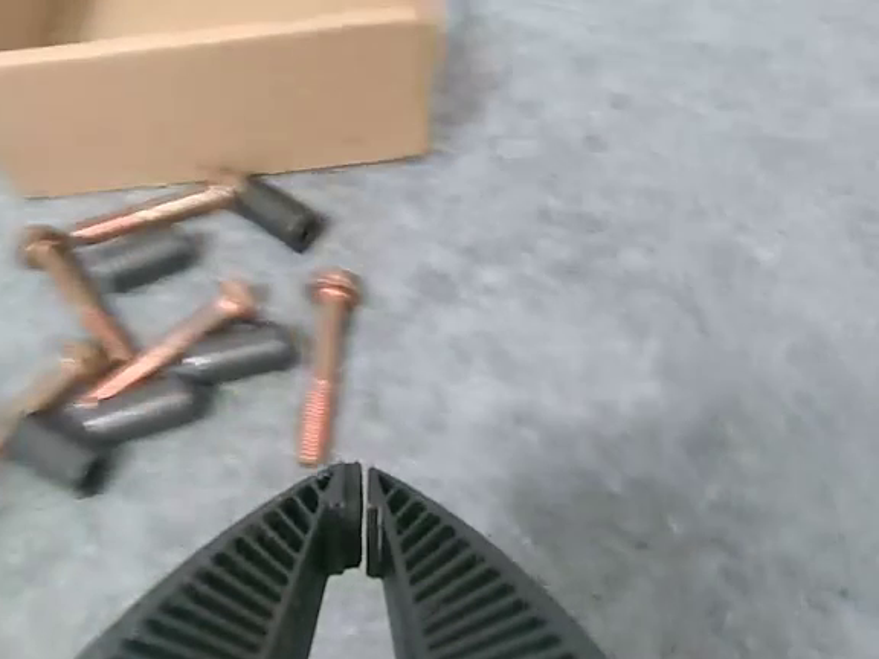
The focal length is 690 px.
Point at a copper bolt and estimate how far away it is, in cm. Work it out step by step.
Pixel: (334, 289)
Edges: (324, 456), (336, 269)
Span in the image = √((336 − 324)² + (456 − 269)²) = 187 px
Actual span ≈ 7.0 cm
Distance = focal length × actual span ÷ span in the image = 690 × 7.0 ÷ 187 = 25.8 cm
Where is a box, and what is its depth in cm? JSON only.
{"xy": [83, 95], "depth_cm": 25.2}
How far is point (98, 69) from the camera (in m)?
0.243
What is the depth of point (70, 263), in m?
0.278
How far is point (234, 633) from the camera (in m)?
0.087
